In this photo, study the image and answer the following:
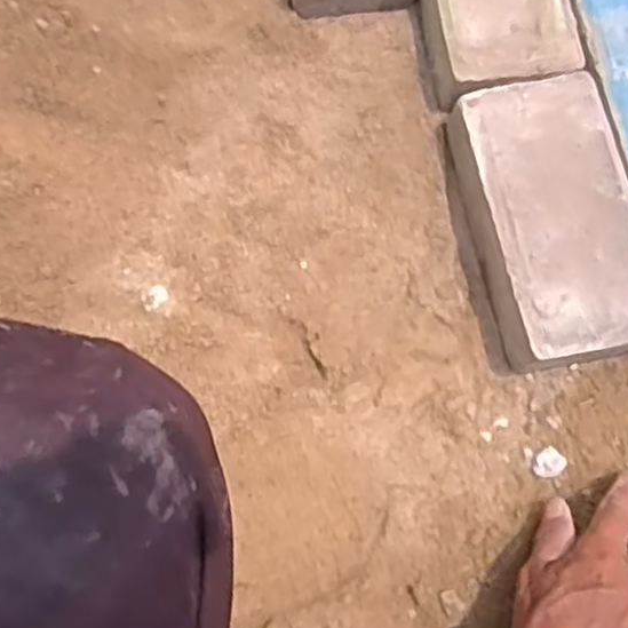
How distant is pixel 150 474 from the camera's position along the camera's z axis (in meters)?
0.204

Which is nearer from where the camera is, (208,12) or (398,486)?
(398,486)

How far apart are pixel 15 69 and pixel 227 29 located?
0.591 ft

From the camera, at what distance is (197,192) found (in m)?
0.618

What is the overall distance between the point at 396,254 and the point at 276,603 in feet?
0.895

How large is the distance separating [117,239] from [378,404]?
239 mm

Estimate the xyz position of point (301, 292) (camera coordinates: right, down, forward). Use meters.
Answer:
(-0.010, -0.018, 0.603)

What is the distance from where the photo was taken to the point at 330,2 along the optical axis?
0.643 metres

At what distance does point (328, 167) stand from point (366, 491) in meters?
0.259

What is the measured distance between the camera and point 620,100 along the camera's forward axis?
1.943ft

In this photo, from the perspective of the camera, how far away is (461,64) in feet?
1.951

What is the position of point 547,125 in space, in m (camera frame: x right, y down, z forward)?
(0.172, -0.141, 0.576)

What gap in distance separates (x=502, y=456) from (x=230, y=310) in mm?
231

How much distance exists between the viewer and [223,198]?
0.624m

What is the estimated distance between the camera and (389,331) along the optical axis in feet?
1.985

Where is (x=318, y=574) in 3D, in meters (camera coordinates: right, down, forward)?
(0.002, 0.183, 0.567)

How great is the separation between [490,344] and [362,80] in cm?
24.3

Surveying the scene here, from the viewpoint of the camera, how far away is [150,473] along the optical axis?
0.671ft

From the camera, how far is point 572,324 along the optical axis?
0.546m
